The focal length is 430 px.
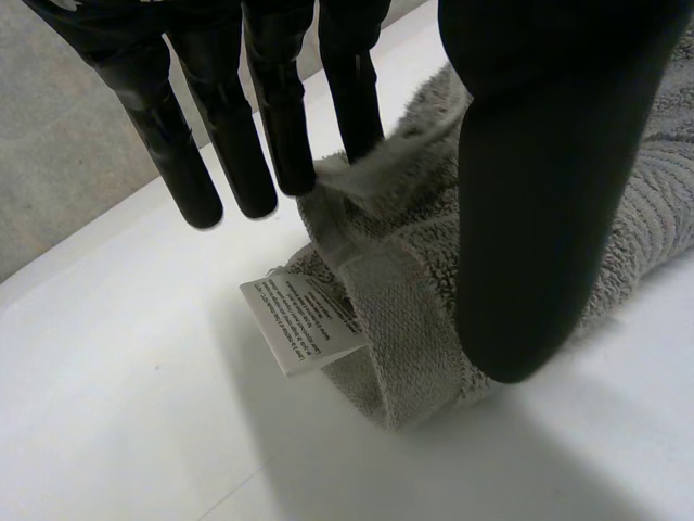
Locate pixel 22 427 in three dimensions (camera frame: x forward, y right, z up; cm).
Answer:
(25.0, -19.3, -9.7)

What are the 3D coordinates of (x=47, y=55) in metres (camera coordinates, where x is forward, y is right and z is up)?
(0.498, -0.355, 0.246)

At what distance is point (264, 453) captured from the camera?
0.527ft

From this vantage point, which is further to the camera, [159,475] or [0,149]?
[0,149]

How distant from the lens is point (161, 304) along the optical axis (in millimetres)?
284

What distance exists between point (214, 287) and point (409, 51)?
1.242 ft

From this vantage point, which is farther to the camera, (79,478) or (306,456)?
(79,478)

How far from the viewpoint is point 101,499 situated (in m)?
0.18

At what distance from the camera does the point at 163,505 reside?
0.16 metres

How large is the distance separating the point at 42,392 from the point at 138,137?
40.1cm

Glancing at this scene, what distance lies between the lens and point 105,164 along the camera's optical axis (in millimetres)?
563

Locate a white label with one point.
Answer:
(298, 322)

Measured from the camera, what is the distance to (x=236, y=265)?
27.9cm

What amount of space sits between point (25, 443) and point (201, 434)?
0.436 feet

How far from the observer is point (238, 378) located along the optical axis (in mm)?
197

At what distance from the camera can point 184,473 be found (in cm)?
16.9

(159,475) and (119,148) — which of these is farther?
(119,148)

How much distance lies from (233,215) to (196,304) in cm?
10.8
